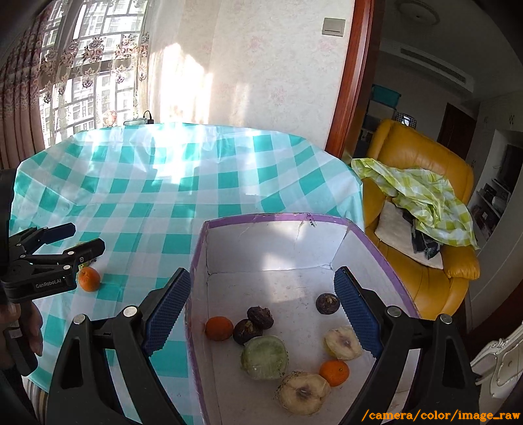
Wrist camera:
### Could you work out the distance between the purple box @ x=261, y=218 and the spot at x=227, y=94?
90.8 centimeters

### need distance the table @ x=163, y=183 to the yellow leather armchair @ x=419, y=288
105.3 centimeters

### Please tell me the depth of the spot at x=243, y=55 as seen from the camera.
74.6 centimeters

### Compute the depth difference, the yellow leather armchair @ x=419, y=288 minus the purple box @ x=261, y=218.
34.2 centimeters

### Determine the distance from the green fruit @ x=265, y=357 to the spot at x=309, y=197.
32.1 centimeters

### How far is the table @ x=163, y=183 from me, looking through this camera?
52.8 centimeters

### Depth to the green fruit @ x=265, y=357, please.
20.1 centimeters

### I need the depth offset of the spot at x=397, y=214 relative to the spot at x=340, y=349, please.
72.1 centimeters

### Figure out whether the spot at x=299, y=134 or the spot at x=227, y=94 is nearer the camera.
the spot at x=299, y=134

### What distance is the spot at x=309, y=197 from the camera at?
42.1 centimeters

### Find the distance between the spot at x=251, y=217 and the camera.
28.7 centimeters

